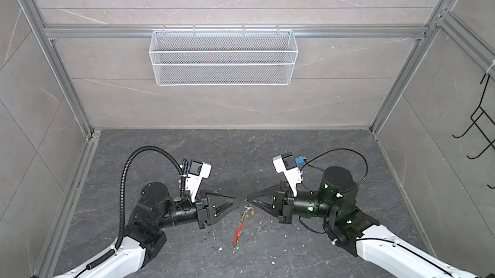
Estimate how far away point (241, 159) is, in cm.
113.3
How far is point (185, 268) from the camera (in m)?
0.878
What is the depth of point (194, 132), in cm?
122.2
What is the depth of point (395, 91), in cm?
109.4
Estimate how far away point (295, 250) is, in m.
0.907
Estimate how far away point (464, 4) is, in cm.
83.5
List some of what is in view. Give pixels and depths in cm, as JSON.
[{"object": "white wire mesh basket", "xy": [206, 64], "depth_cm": 94.8}]
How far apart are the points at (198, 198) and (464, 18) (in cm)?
87.9
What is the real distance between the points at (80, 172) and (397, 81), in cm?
120.0
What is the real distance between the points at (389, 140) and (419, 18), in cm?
46.1
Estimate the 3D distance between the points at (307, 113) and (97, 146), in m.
0.839
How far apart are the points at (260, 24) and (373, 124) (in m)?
0.657
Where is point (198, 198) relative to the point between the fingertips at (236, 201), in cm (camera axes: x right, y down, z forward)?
-8.7, -1.4, -4.6
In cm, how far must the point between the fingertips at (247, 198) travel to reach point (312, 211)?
14.8
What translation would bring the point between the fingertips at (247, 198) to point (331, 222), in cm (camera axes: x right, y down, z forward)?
16.6, 3.9, -7.8
